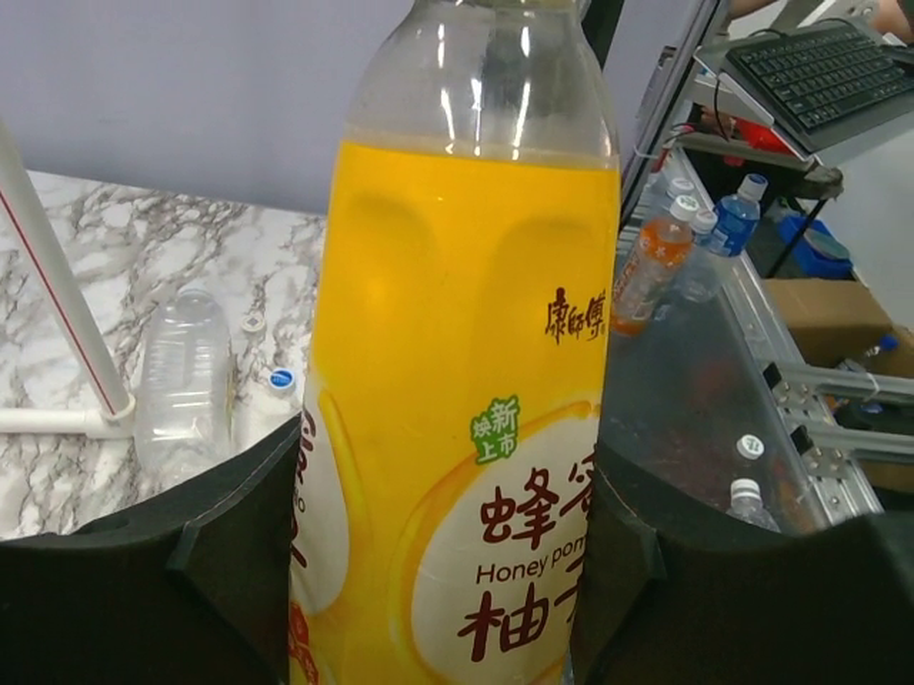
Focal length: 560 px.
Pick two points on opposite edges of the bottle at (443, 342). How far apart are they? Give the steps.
True size ≈ 4.8 cm
Endpoints: (314, 328), (605, 360)
Size in the image = √((605 − 314)² + (360 − 328)²) = 293 px
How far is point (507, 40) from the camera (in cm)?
7.9
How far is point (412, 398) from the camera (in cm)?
8.2
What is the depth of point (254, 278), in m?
0.76
